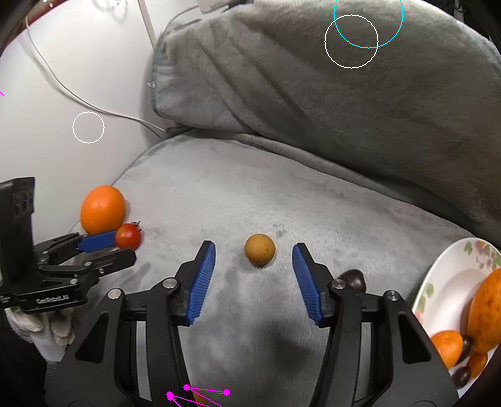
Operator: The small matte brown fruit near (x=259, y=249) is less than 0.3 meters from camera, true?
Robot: Yep
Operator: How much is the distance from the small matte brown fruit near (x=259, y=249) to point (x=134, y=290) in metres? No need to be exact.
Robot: 0.14
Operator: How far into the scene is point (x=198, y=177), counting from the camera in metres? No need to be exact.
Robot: 0.24
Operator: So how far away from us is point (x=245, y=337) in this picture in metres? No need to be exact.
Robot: 0.11
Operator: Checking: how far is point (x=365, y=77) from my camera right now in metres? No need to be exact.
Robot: 0.11
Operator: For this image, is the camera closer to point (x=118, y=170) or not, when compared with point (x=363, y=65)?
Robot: Nope
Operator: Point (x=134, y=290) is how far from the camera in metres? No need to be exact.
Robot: 0.15
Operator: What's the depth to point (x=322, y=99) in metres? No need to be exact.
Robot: 0.15
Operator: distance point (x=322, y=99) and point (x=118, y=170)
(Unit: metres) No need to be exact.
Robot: 0.35
